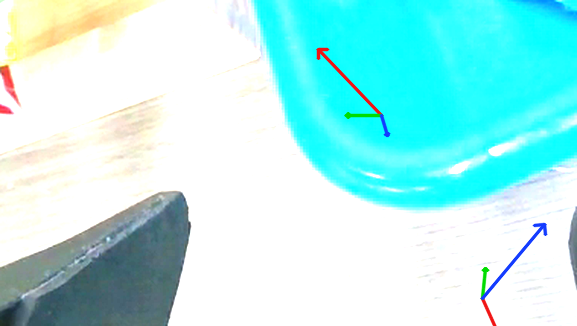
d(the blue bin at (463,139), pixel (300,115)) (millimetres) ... 47
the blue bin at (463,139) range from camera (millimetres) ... 160
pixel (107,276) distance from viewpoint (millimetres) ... 115
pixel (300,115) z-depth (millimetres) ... 185
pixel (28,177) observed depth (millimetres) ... 408
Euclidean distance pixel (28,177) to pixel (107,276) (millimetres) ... 316
